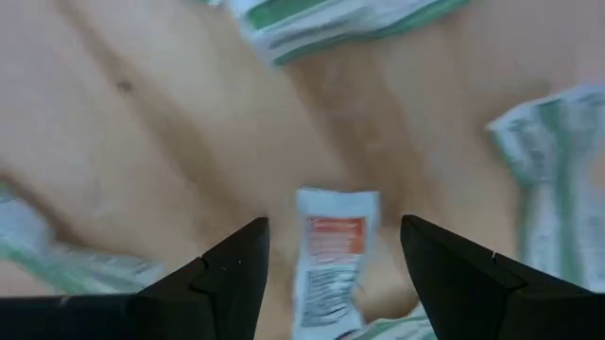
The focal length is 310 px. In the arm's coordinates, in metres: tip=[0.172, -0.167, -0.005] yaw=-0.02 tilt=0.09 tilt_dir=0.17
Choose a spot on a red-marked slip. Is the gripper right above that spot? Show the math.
Red-marked slip: at (330, 260)
Where the gripper would land: (333, 226)
Gap right in the picture ≈ -0.001 m
Gap up in the picture ≈ -0.013 m
Picture right, in the arm's axes = (cos(yaw), sin(yaw)) = (cos(-0.02), sin(-0.02)) = (1.000, -0.020)
Picture up, in the arm's axes = (-sin(yaw), cos(yaw)) = (0.020, 1.000)
Move = gap right * picture right + gap up * picture up = -0.001 * (1.000, -0.020) + (-0.013) * (0.020, 1.000) = (-0.001, -0.013) m
New position = tip + move = (0.172, -0.167) + (-0.001, -0.013) = (0.171, -0.180) m
Length of the move = sqrt((-0.001)^2 + (-0.013)^2) = 0.013 m
Lined up (within 0.02 m)? 0.013 < 0.02, so yes
